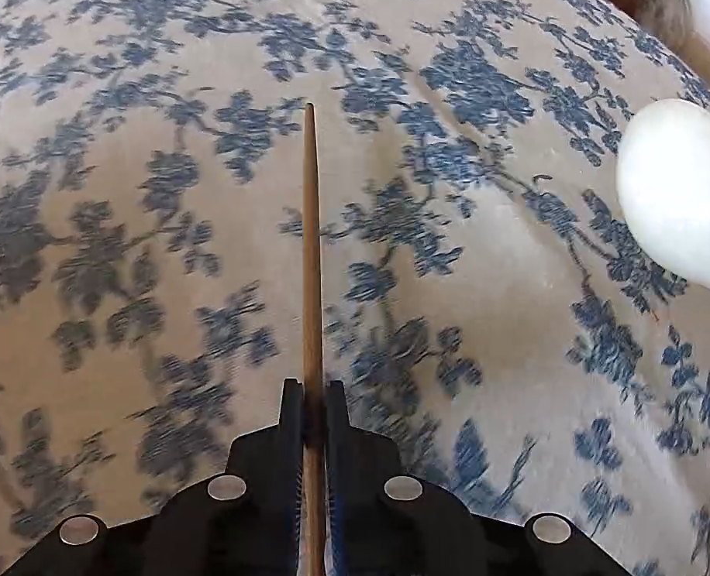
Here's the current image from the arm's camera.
(1) Say the depth of the spot at (230, 152). [cm] No need to be exact.
Solution: 19
(2) Which of the spot at (520, 552) and the spot at (595, 428) is at the front, depth-wise?
Solution: spot at (520, 552)
(3) Which of these two is further from the camera: the spot at (84, 462), the spot at (298, 424)?
Solution: spot at (84, 462)
(4) Checking: how far is the spot at (595, 428) from the spot at (520, 552)? [cm] No need to be exact.
Solution: 9
(5) distance camera the spot at (436, 523)
[cm] No need to be exact.
Solution: 7
